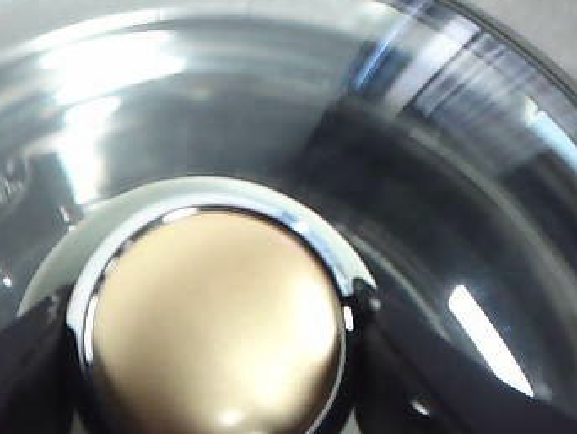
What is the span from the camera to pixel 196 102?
19.2 centimetres

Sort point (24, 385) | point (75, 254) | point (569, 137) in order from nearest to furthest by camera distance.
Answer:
point (24, 385)
point (75, 254)
point (569, 137)

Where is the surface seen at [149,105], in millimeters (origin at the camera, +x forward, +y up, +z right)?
(190, 28, -35)

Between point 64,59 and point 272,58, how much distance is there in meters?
0.052

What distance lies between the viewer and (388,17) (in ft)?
0.623

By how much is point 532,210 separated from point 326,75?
0.058 metres

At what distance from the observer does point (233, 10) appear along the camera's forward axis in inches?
7.51

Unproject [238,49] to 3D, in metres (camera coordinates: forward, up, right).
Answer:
(0.192, 0.043, -0.013)

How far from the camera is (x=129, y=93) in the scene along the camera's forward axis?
0.189m

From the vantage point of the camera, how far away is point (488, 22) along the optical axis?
0.187m

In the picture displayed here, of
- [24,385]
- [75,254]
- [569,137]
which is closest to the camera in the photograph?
[24,385]

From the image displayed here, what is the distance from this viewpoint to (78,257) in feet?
0.400

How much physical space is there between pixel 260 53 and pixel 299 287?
0.096 m

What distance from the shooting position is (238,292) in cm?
11.0

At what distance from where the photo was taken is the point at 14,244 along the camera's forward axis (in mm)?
183

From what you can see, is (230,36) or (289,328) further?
(230,36)

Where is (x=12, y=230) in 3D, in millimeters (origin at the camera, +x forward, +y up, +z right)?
(183, -4, -67)

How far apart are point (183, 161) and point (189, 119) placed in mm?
11

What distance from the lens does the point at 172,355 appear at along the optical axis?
0.106 metres

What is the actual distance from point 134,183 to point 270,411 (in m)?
0.096

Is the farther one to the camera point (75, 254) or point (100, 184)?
point (100, 184)

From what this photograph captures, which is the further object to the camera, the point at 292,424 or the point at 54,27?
the point at 54,27

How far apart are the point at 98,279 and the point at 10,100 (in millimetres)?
89
